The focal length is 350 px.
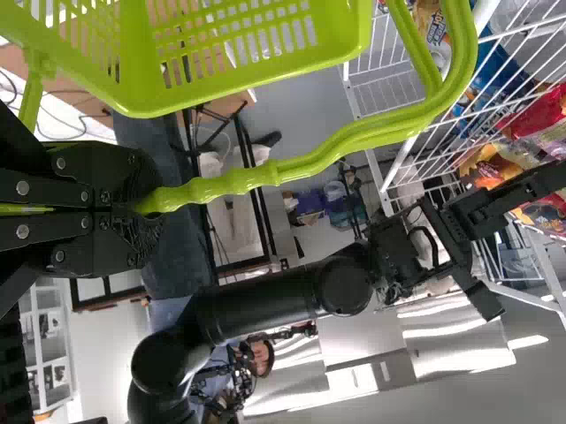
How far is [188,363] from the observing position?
1.523ft

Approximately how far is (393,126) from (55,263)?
164 millimetres

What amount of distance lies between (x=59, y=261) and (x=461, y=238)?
0.42 m

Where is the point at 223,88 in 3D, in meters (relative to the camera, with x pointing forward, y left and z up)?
(0.306, 0.052, 0.106)

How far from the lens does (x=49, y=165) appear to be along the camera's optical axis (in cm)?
13.3

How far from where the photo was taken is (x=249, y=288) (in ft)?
1.59

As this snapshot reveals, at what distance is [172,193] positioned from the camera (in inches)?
7.38

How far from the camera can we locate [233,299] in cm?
48.1

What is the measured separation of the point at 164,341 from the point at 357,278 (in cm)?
27.3

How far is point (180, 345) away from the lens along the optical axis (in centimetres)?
46.9

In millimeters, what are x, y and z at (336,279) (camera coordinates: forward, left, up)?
(437, -68, -89)

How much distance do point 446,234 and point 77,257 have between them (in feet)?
1.33

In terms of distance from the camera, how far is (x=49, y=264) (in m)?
0.14

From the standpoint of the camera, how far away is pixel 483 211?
409mm
